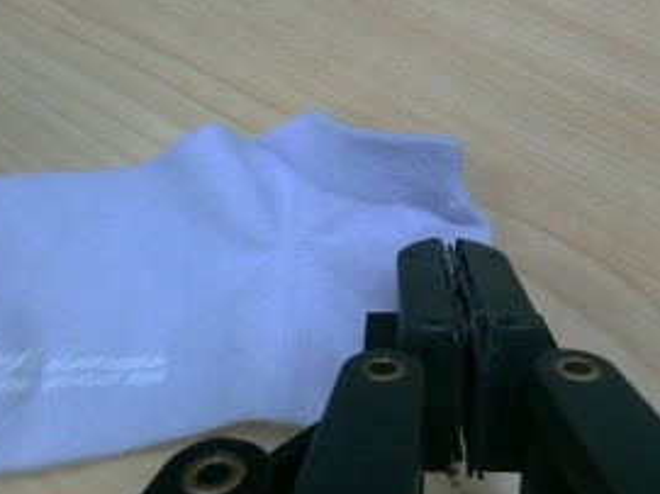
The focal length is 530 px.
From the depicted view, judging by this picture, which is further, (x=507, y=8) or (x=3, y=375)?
(x=507, y=8)

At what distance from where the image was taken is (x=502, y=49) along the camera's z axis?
0.16 meters

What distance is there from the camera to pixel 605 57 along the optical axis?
0.15 m

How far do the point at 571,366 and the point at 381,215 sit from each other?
61 mm

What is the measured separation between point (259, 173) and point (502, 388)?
3.33 inches

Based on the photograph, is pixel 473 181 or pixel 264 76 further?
pixel 264 76

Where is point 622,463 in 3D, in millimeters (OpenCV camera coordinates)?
(30, 22, 50)

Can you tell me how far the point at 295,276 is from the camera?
110 mm

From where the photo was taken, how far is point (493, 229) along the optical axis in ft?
0.42

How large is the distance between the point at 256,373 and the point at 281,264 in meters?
0.03

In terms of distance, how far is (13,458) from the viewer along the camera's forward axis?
12.7cm

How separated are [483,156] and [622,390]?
9.4 cm

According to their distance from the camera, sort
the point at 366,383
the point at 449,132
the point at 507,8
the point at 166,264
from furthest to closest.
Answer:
the point at 507,8
the point at 449,132
the point at 166,264
the point at 366,383

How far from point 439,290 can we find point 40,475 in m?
0.10

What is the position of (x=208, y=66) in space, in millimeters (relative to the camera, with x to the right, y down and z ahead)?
(-40, -60, 182)

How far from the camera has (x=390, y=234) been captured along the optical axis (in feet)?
0.38

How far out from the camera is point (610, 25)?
0.16 m

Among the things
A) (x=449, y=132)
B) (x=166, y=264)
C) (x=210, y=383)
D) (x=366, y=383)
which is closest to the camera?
(x=366, y=383)

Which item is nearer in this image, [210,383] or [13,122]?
[210,383]

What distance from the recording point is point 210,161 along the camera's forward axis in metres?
0.14

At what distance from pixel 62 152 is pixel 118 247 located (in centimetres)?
6.1

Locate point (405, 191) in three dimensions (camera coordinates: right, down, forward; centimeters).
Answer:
(1.7, -1.3, 12.0)

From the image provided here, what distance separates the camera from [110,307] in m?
0.12
